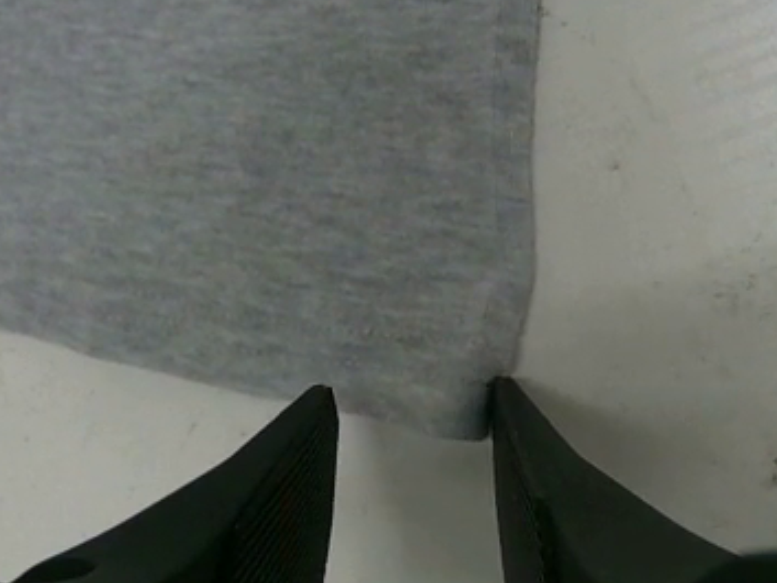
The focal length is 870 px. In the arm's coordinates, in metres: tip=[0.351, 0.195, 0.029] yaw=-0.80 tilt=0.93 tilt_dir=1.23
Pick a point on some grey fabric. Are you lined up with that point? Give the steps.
Grey fabric: at (141, 49)
Where the gripper would land if lowered vertically: (444, 391)
Offset right in the image: about -0.072 m
Offset up in the image: about 0.069 m
Image right, in the arm's axes = (cos(yaw), sin(yaw)) = (cos(-0.80), sin(-0.80)) = (0.697, -0.717)
Image up, in the arm's axes = (-sin(yaw), cos(yaw)) = (0.717, 0.697)
Move = offset right * image right + offset up * image up = -0.072 * (0.697, -0.717) + 0.069 * (0.717, 0.697) = (-0.001, 0.100) m
Goal = tip + move = (0.351, 0.195) + (-0.001, 0.100) = (0.350, 0.295) m
Length of the move = sqrt((-0.001)^2 + 0.100^2) = 0.100 m
Lined up (within 0.02 m)? 0.100 >= 0.02, so no
